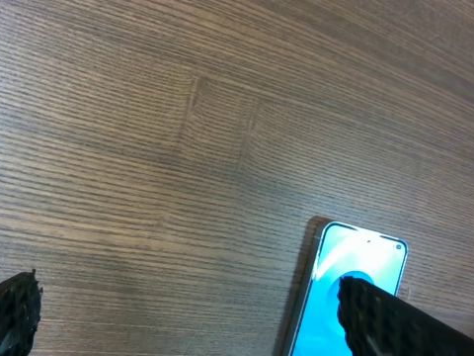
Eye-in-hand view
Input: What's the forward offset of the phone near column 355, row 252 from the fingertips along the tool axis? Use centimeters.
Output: roughly 8.8 cm
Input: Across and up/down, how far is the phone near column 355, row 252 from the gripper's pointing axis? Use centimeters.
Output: right 10.1 cm and down 5.7 cm
